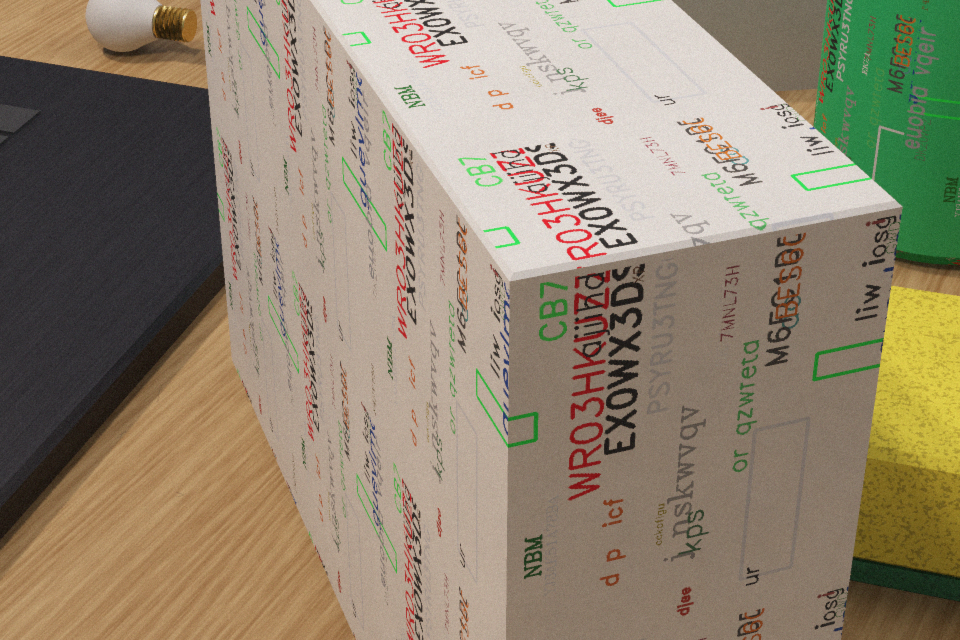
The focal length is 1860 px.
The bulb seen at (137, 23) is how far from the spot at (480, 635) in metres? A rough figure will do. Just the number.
0.40
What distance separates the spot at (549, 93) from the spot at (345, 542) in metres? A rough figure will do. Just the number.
0.13
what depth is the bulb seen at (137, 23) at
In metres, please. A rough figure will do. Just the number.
0.65
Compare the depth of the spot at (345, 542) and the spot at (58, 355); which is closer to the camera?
spot at (345, 542)
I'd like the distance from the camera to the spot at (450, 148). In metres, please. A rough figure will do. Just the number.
0.28
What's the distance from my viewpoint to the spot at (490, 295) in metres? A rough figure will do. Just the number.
0.26
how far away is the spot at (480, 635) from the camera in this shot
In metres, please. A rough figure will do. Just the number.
0.30
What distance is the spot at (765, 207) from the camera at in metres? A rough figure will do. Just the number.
0.27
